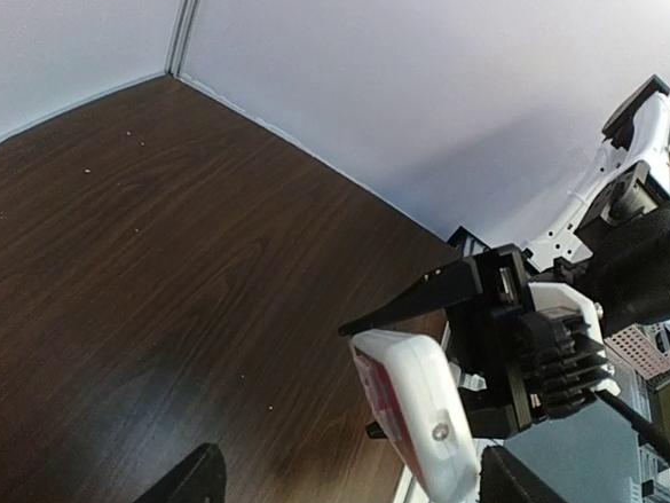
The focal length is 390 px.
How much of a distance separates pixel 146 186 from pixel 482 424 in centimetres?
48.9

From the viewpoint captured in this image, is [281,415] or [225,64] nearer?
[281,415]

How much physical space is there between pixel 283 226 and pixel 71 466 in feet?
1.302

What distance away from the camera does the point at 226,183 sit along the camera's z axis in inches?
21.58

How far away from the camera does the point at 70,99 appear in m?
0.530

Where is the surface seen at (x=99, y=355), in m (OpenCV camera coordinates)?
(-0.228, 0.097, 0.314)

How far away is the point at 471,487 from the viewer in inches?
3.54

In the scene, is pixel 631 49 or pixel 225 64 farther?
pixel 225 64

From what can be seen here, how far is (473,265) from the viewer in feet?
0.597

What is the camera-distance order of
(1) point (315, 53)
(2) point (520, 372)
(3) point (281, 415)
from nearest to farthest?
1. (2) point (520, 372)
2. (3) point (281, 415)
3. (1) point (315, 53)

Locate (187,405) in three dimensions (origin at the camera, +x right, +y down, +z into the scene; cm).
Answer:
(-13.9, 14.2, 32.3)

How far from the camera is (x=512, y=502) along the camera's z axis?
0.070m

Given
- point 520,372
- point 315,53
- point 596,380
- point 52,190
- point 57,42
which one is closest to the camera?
point 596,380

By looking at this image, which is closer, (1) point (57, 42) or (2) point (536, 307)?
(2) point (536, 307)

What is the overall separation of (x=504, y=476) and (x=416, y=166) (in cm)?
64.9

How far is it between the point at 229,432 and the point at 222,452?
20mm

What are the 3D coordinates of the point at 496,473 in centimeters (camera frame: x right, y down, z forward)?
(4.1, 5.7, 8.2)

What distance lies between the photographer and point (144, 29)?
1.966ft

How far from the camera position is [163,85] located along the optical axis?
2.207 feet

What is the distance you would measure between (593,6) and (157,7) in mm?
756

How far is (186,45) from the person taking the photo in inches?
28.08

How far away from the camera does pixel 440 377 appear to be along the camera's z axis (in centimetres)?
9.6

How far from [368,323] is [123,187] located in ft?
1.393
